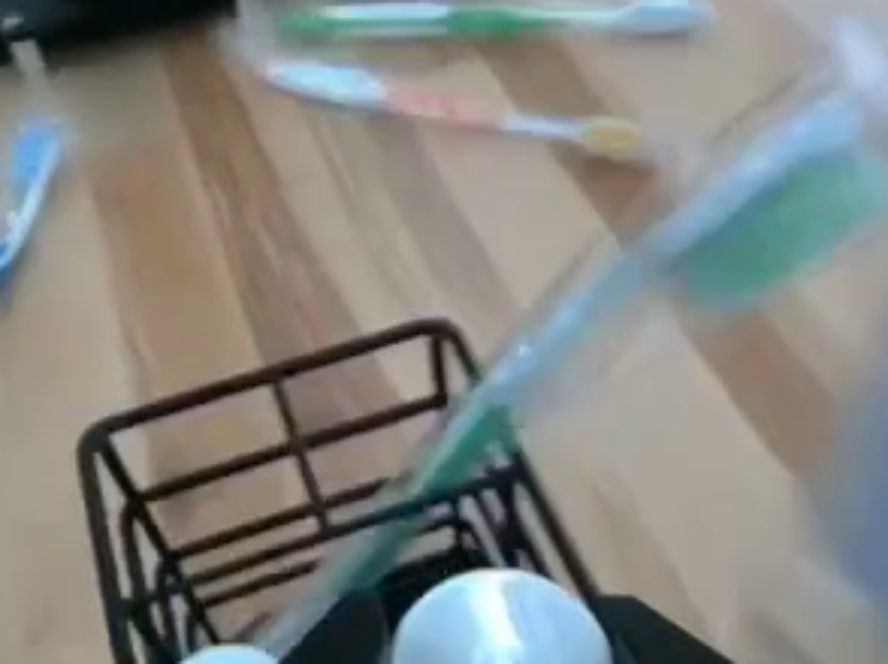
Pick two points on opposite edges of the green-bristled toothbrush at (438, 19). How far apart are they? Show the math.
True span ≈ 19.7 cm
Opposite edges: (276, 22), (714, 14)
Apparent span = √((714 - 276)² + (22 - 14)²) = 438 px
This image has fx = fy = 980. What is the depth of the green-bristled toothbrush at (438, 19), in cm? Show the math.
Depth = focal length × true span / apparent span = 980 × 19.7 / 438 = 44.1 cm
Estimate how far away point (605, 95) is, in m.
0.398
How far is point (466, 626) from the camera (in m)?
0.093
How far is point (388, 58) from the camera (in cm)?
42.9
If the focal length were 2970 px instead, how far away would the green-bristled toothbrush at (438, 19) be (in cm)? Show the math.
Depth = focal length × true span / apparent span = 2970 × 19.7 / 438 = 133.6 cm
